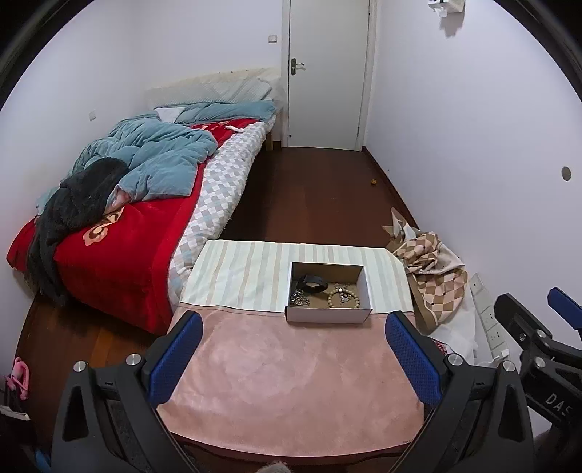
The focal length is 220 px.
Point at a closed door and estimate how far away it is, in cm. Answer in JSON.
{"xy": [327, 73], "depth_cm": 171.0}
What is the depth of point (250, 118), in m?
1.556
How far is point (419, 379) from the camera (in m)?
0.069
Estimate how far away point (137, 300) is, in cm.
54.3
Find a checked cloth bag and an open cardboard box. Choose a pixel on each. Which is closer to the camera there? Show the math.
Checked cloth bag: at (433, 269), depth ≈ 82.8 cm
Open cardboard box: at (328, 315), depth ≈ 43.9 cm
Depths: 43.9 < 82.8
Closer to the camera: open cardboard box
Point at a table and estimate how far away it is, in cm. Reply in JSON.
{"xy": [291, 382], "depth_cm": 37.6}
